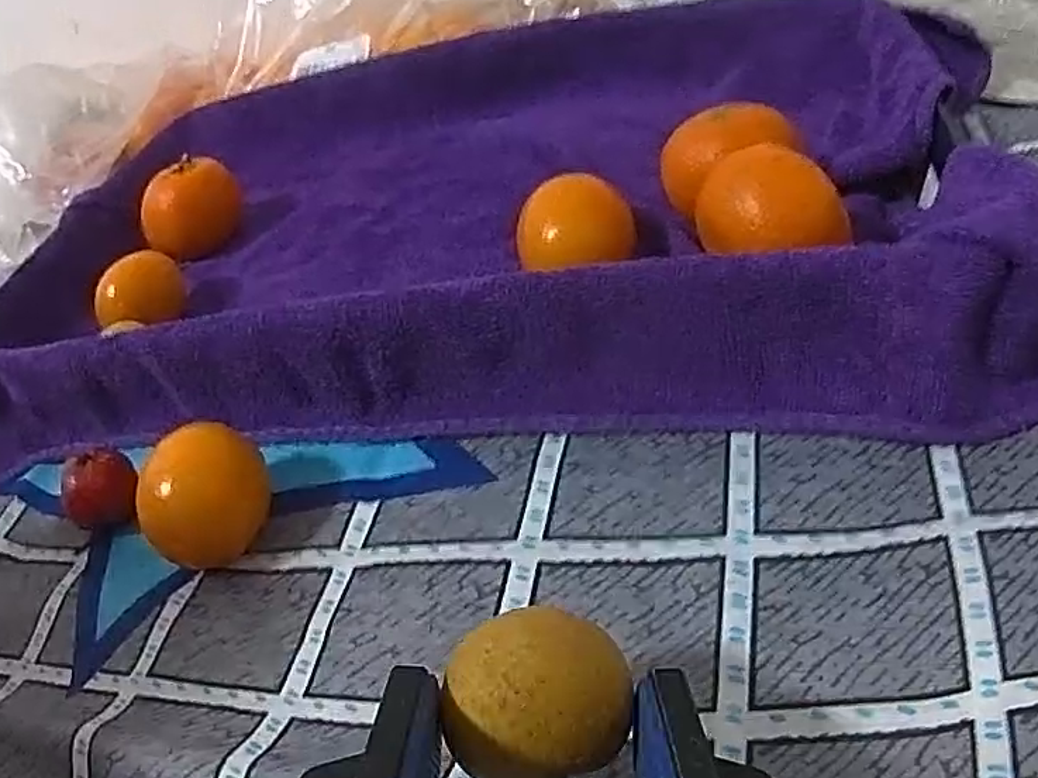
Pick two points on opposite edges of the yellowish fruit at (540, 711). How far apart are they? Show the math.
Actual span ~ 2.4 cm
Edge pixels: (498, 616), (569, 775)
Apparent span = sqrt((569 - 498)**2 + (775 - 616)**2) = 174 px
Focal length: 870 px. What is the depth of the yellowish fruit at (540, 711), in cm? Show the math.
Depth = focal length * actual span / apparent span = 870 * 2.4 / 174 = 12.0 cm
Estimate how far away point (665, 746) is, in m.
0.10
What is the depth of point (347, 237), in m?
0.30
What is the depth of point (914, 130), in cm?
21.3
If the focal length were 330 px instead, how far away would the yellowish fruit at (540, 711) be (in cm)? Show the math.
Depth = focal length * actual span / apparent span = 330 * 2.4 / 174 = 4.6 cm
